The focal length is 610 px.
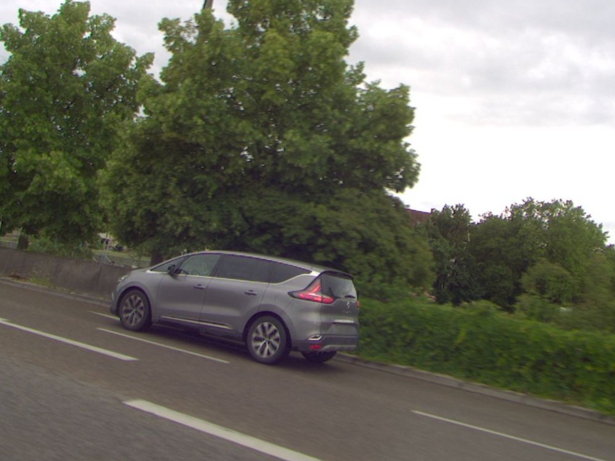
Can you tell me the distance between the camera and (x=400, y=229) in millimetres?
14566

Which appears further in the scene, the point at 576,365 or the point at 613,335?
the point at 613,335

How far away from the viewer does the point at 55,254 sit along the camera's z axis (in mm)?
19416

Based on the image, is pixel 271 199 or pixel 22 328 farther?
pixel 271 199

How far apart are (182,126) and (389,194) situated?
214 inches

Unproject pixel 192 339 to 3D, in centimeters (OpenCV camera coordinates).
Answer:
(-214, 194, 1130)

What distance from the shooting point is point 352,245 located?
13.2 metres

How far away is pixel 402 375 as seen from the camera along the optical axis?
1087cm

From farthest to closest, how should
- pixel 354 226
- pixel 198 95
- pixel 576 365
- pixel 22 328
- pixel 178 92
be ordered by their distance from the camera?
pixel 178 92 > pixel 198 95 > pixel 354 226 > pixel 576 365 > pixel 22 328

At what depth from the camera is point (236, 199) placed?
1517cm

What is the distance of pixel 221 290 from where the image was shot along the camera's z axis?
32.7 feet

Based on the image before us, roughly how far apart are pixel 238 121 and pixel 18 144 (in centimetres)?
946

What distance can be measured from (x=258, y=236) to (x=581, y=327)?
24.2 ft

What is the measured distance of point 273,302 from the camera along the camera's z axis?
944 centimetres

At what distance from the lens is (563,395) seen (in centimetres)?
992

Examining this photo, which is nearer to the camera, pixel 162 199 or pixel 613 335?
pixel 613 335

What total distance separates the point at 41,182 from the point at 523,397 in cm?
1560

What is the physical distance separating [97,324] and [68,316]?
931mm

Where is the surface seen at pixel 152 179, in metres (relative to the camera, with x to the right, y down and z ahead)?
(-3.88, -1.22, 15.28)

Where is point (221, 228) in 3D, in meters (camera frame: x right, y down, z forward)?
(-2.06, -0.03, 14.53)

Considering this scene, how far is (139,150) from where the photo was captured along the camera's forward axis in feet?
49.6

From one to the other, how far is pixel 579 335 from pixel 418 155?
19.3 ft

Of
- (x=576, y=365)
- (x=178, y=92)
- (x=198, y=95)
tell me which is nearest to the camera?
(x=576, y=365)
